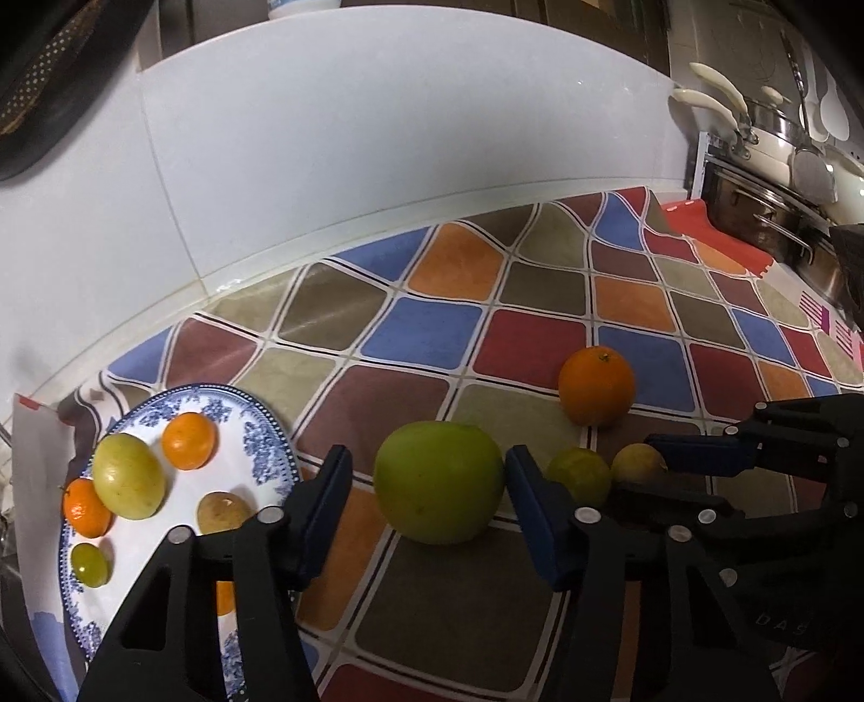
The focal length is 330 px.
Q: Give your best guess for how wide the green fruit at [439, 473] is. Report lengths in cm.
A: I'd say 4.6 cm.
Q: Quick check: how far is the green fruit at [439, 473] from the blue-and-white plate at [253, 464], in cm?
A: About 10.6 cm.
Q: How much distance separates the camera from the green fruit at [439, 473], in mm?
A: The camera is 103 mm from the green fruit at [439, 473].
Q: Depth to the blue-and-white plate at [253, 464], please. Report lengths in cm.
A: I'd estimate 15.0 cm.
